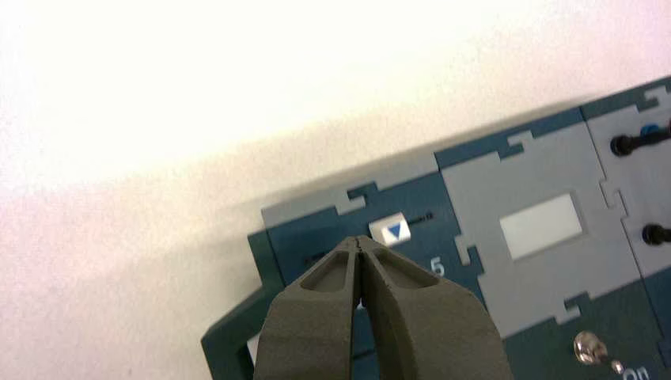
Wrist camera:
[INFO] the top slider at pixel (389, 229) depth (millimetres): 180
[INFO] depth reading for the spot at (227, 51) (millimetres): 265
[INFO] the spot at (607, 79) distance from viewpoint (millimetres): 309
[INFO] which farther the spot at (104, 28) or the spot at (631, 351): spot at (104, 28)
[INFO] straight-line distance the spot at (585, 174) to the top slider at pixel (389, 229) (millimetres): 125
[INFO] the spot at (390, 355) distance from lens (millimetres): 102
